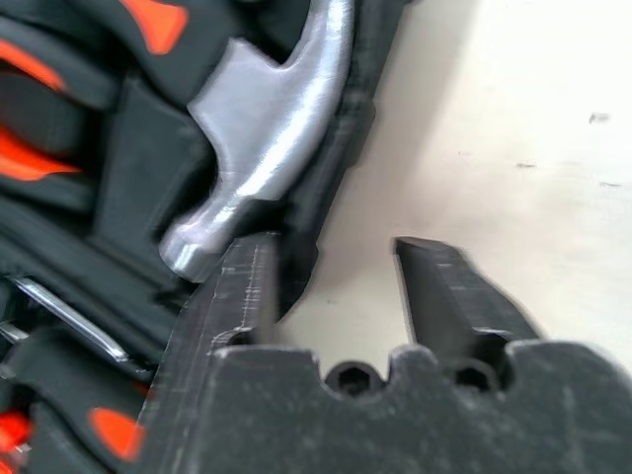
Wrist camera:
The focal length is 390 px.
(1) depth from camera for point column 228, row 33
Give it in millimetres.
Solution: 98
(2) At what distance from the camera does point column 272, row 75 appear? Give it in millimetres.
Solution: 97
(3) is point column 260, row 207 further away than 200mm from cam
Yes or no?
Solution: No
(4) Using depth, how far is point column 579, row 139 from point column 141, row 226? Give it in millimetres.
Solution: 132
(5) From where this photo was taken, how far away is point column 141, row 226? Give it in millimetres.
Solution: 117
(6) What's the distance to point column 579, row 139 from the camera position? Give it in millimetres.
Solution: 113
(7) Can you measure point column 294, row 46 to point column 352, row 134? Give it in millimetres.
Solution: 26
